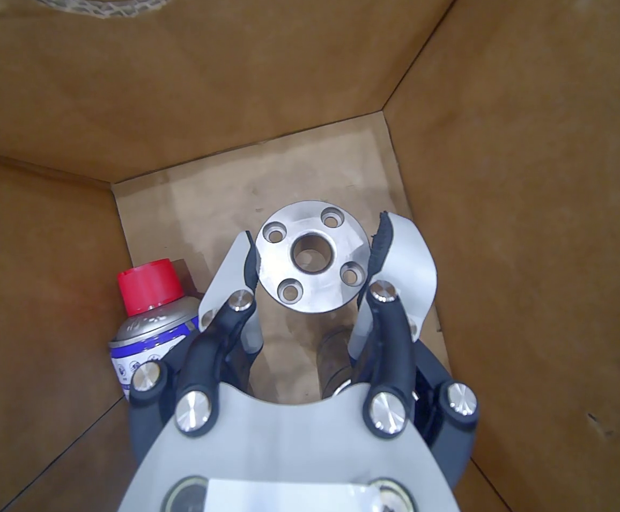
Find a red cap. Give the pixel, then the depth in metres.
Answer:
(149, 285), 0.146 metres

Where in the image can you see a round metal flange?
[311,256]

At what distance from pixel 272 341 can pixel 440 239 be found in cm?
14.1

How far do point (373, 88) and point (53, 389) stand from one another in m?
0.231

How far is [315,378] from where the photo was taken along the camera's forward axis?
20.7cm

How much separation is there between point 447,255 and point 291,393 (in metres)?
0.155

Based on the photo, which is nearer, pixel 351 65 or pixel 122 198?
pixel 351 65

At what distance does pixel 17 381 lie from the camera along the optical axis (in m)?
0.096

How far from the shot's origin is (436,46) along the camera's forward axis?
0.109 metres

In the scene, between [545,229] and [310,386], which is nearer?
[545,229]

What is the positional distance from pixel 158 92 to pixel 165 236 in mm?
112

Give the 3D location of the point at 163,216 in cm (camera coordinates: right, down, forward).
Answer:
(-11.3, -2.9, 18.6)

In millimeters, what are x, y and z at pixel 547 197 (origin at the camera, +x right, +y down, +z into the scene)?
(82, -20, 86)

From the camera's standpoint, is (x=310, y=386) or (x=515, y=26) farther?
(x=310, y=386)

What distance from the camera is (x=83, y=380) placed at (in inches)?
5.10

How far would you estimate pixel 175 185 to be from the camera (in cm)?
18.4

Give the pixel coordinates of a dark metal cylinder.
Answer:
(335,348)

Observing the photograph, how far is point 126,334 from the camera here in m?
0.137

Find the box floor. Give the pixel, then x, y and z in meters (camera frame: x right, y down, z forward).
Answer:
(197, 202), at (-0.087, -0.039, 0.187)

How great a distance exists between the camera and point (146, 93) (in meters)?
0.100

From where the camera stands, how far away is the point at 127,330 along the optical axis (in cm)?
13.9
